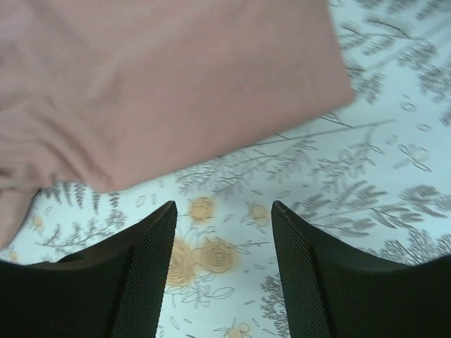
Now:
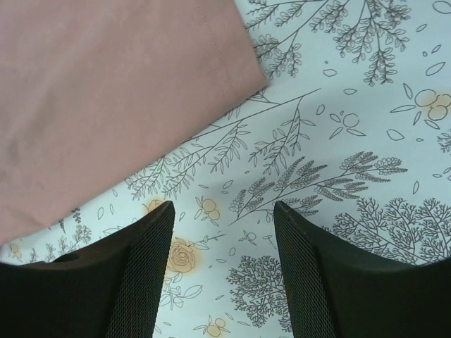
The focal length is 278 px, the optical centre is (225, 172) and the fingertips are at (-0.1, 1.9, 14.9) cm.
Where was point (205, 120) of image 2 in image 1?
[281, 127]
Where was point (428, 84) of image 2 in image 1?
out of view
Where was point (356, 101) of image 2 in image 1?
[428, 137]
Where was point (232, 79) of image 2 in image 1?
[320, 92]
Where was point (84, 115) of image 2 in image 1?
[149, 101]
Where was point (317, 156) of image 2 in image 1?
[379, 182]
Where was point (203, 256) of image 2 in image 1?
[241, 260]
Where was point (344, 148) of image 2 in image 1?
[407, 179]
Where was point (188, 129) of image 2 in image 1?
[261, 132]
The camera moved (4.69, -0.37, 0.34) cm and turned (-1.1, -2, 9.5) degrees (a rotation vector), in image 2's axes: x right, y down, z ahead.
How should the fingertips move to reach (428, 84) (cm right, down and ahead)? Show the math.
Match in image 1: out of view, so can't triangulate
Depth by eye: about 14.0 cm
Right of the camera: about 10.4 cm
Down from the camera: about -4.5 cm
Offset = (right, down, depth) - fingertips = (10.4, -4.5, 14.0) - (-0.1, 1.9, 14.9) = (10.5, -6.4, -0.9) cm
Between the fingers? no
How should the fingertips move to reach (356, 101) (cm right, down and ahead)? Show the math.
Match in image 1: (428, 137)
Lens distortion: small
Without the rotation = (428, 137) rotated by (1.1, 2, -9.5) degrees = (435, 96)
Disparity in x = 435 - 356 = 79 px
Pixels from centre = 435 - 225 = 210 px
Depth = (focal length * move right - pixels from centre * move ahead) / disparity = (278 * 4.69 - 210 * 0.34) / 79 = (1303.82 - 71.4) / 79 = 1232.42 / 79 = 15.6 cm
Right of the camera = (x - centre x) * depth / focal length = (356 - 225) * 15.6 / 278 = 7.4 cm
Down from the camera = (y - centre y) * depth / focal length = (101 - 172) * 15.6 / 278 = -4.0 cm
Offset = (right, down, depth) - fingertips = (7.4, -4.0, 15.6) - (-0.1, 1.9, 14.9) = (7.5, -5.9, 0.7) cm
Between the fingers? no
